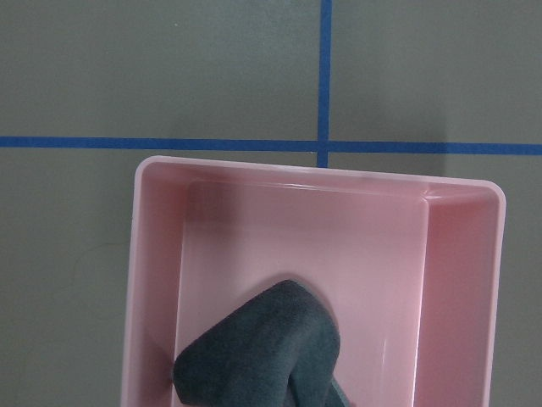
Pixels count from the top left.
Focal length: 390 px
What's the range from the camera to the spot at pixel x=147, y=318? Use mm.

293 millimetres.

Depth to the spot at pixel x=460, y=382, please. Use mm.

292 millimetres.

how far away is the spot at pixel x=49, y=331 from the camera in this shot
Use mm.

372 millimetres.

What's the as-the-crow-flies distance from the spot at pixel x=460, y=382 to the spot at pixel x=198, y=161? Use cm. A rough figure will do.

25 centimetres.

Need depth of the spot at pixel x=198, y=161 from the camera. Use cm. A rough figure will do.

26 centimetres.

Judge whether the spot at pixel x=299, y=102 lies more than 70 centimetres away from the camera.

No.

